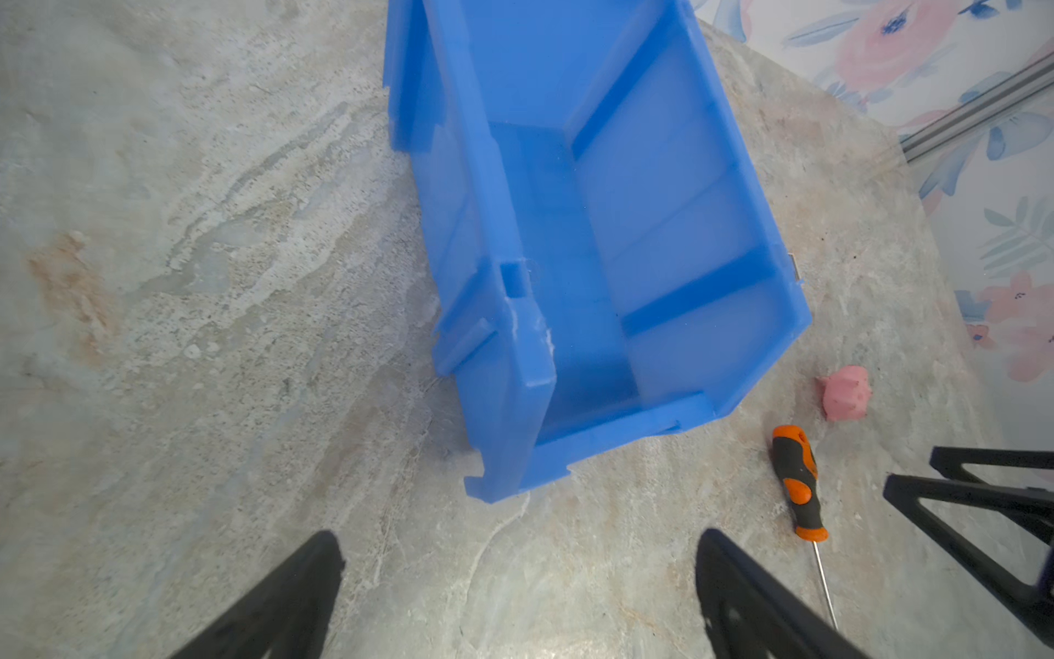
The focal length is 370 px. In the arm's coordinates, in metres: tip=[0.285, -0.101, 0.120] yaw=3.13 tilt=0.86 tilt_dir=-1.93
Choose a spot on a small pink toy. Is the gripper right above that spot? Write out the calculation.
Small pink toy: pixel (847, 392)
Where the gripper would land: (434, 512)
Offset right in the image ≈ 0.353 m
Offset up in the image ≈ 0.080 m
Image right, in the arm's axes = (cos(yaw), sin(yaw)) = (cos(3.13), sin(3.13)) = (-1.000, 0.012)
Image up, in the arm's axes = (-sin(yaw), cos(yaw)) = (-0.012, -1.000)
Move = offset right × image right + offset up × image up = 0.353 × (-1.000, 0.012) + 0.080 × (-0.012, -1.000) = (-0.354, -0.076) m
Target = tip + move = (0.285, -0.101) + (-0.354, -0.076) = (-0.069, -0.177) m
Length of the move = √((-0.354)² + (-0.076)²) = 0.362 m
Lined up (within 0.02 m)? 0.362 ≥ 0.02, so no
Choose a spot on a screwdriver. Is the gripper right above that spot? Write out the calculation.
Screwdriver: pixel (792, 451)
Where the gripper would land: (434, 512)
Offset right in the image ≈ 0.268 m
Offset up in the image ≈ 0.031 m
Image right, in the arm's axes = (cos(yaw), sin(yaw)) = (cos(3.13), sin(3.13)) = (-1.000, 0.012)
Image up, in the arm's axes = (-sin(yaw), cos(yaw)) = (-0.012, -1.000)
Move = offset right × image right + offset up × image up = 0.268 × (-1.000, 0.012) + 0.031 × (-0.012, -1.000) = (-0.268, -0.028) m
Target = tip + move = (0.285, -0.101) + (-0.268, -0.028) = (0.017, -0.129) m
Length of the move = √((-0.268)² + (-0.028)²) = 0.269 m
Lined up (within 0.02 m)? 0.269 ≥ 0.02, so no
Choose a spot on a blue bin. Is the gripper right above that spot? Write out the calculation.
Blue bin: pixel (623, 300)
Where the gripper would land: (434, 512)
Offset right in the image ≈ 0.122 m
Offset up in the image ≈ 0.124 m
Image right, in the arm's axes = (cos(yaw), sin(yaw)) = (cos(3.13), sin(3.13)) = (-1.000, 0.012)
Image up, in the arm's axes = (-sin(yaw), cos(yaw)) = (-0.012, -1.000)
Move = offset right × image right + offset up × image up = 0.122 × (-1.000, 0.012) + 0.124 × (-0.012, -1.000) = (-0.123, -0.123) m
Target = tip + move = (0.285, -0.101) + (-0.123, -0.123) = (0.162, -0.224) m
Length of the move = √((-0.123)² + (-0.123)²) = 0.174 m
Lined up (within 0.02 m)? 0.174 ≥ 0.02, so no
